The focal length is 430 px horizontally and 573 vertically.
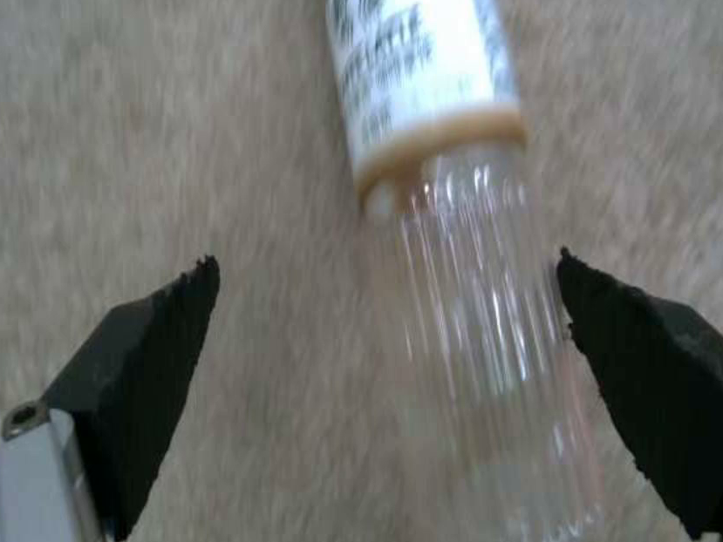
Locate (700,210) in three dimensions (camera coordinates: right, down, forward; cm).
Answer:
(14.1, -1.9, 17.6)

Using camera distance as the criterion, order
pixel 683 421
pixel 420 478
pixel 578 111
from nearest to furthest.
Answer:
1. pixel 683 421
2. pixel 420 478
3. pixel 578 111

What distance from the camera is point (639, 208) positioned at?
16.8 cm

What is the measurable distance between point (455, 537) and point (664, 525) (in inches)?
3.19

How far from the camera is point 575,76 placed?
17.1cm

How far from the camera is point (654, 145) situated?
0.175m

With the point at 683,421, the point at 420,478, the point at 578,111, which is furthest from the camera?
the point at 578,111

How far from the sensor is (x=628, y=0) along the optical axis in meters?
0.184

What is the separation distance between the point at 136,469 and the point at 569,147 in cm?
16.3

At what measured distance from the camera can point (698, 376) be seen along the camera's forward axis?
0.080 meters

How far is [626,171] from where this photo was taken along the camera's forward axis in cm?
17.0

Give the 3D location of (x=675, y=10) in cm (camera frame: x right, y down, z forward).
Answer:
(14.0, -8.7, 19.0)

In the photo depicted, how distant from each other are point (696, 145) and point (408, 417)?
0.507 feet

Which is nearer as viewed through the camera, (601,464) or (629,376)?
(629,376)

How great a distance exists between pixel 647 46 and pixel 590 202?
2.60 inches

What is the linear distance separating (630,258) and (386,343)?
0.331 feet

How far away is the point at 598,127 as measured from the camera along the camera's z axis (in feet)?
0.557

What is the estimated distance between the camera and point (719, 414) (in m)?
0.076

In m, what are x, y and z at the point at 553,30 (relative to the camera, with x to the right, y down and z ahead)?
(0.078, -0.073, 0.172)

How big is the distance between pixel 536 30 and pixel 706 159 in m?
0.086

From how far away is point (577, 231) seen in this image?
6.29 inches

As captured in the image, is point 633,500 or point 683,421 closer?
point 683,421

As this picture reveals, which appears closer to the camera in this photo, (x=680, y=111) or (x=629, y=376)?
(x=629, y=376)
